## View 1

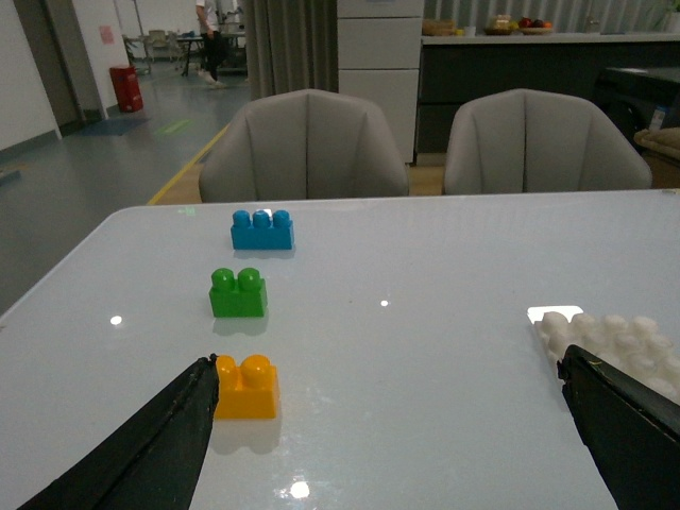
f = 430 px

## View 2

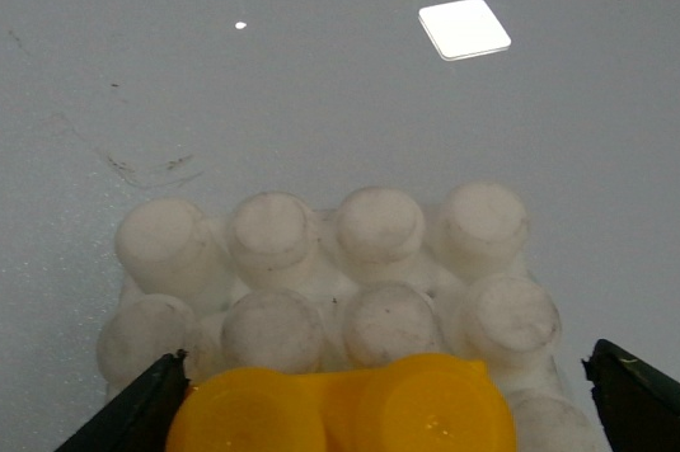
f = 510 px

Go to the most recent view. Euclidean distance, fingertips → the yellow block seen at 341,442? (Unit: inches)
0.9 inches
